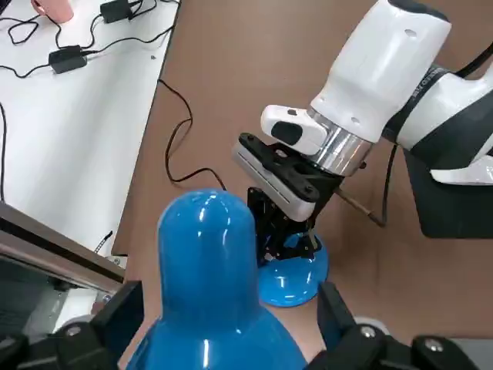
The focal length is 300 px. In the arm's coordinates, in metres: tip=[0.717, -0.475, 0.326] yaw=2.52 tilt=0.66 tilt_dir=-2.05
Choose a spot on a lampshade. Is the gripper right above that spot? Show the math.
Lampshade: at (209, 285)
Spot straight below the gripper: (232, 286)
Error right in the picture ≈ -0.008 m
Error up in the picture ≈ -0.003 m
Picture right, in the arm's axes = (cos(yaw), sin(yaw)) = (cos(2.52), sin(2.52)) = (-0.813, 0.582)
Picture up, in the arm's axes = (-sin(yaw), cos(yaw)) = (-0.582, -0.813)
Move = error right × picture right + error up × picture up = -0.008 × (-0.813, 0.582) + (-0.003) × (-0.582, -0.813) = (0.008, -0.002) m
New position = tip + move = (0.717, -0.475) + (0.008, -0.002) = (0.725, -0.477) m
Distance to move = √(0.008² + (-0.002)²) = 0.008 m
Lined up (within 0.02 m)? 0.008 < 0.02, so yes
